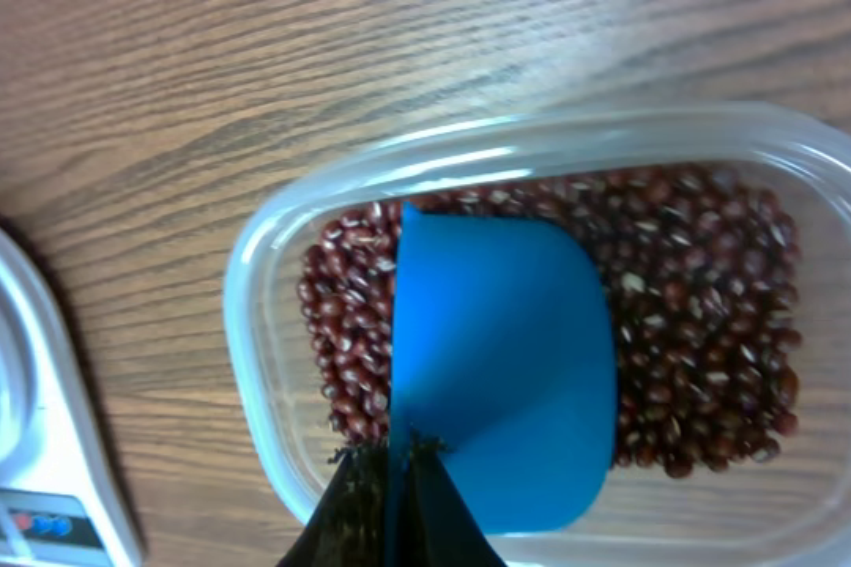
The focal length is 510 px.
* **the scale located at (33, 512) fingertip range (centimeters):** 28.9
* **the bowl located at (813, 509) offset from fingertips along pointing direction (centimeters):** 6.0
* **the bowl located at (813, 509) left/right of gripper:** right
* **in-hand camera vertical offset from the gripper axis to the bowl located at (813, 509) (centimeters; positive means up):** -7.8
